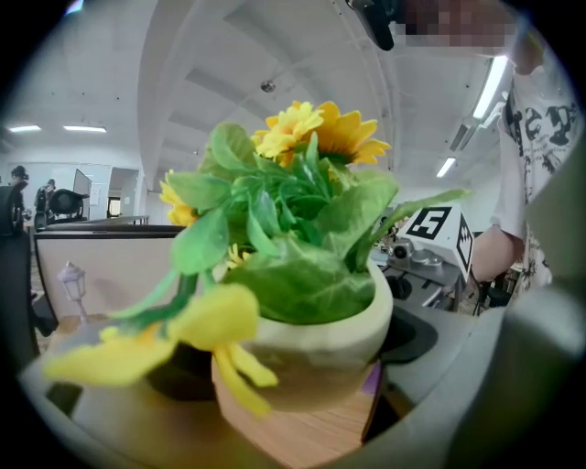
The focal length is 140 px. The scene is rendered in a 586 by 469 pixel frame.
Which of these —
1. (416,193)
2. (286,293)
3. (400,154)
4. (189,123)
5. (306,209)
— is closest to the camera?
(286,293)

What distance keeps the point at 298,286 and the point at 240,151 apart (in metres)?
0.099

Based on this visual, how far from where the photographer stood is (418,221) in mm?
146

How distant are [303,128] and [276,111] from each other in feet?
12.106

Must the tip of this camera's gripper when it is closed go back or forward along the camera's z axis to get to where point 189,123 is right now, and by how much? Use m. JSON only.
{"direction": "forward", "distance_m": 2.246}

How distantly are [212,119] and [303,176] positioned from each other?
406.4 cm

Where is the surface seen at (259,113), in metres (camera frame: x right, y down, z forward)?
(-0.785, -2.772, 2.566)

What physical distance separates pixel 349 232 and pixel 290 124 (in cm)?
9.8

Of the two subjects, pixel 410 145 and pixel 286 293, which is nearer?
pixel 286 293

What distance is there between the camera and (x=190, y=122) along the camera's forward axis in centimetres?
234.1

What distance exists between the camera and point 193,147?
3221 mm

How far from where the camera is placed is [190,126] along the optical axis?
2.475 meters

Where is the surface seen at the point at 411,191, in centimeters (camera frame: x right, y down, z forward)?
(389.1, -132.0, 361.1)

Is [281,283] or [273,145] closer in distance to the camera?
[281,283]

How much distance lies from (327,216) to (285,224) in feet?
0.094

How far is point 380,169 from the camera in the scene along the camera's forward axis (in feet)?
13.807

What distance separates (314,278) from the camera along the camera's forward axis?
72mm

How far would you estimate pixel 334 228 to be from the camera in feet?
0.289

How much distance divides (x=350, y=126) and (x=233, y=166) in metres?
0.100

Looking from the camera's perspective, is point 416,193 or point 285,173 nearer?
point 285,173

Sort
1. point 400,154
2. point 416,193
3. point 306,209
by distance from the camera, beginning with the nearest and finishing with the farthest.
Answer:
point 306,209 → point 400,154 → point 416,193

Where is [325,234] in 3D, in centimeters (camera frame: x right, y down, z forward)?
(2.1, 0.1, 8.8)

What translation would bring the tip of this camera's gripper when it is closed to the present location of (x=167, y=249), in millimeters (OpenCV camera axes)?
(-412, 3, 238)

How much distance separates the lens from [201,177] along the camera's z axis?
0.255ft

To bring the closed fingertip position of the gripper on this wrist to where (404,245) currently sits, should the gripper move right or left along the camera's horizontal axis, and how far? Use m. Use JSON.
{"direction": "right", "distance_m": 0.126}

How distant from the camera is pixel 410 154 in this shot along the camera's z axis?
9.523 feet

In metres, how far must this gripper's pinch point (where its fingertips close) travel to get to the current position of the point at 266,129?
4.189
